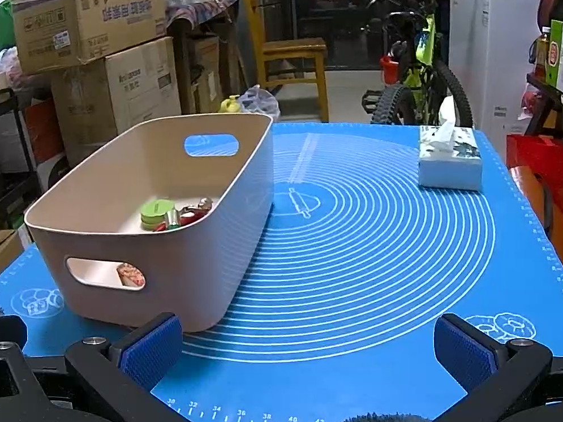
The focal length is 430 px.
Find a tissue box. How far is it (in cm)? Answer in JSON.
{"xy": [454, 167], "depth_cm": 56.8}
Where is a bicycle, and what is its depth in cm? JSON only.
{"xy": [413, 100], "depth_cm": 109.8}
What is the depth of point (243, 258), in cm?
40.9
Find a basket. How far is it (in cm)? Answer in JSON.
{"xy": [193, 272], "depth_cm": 32.1}
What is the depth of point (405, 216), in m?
0.528
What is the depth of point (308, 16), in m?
3.099
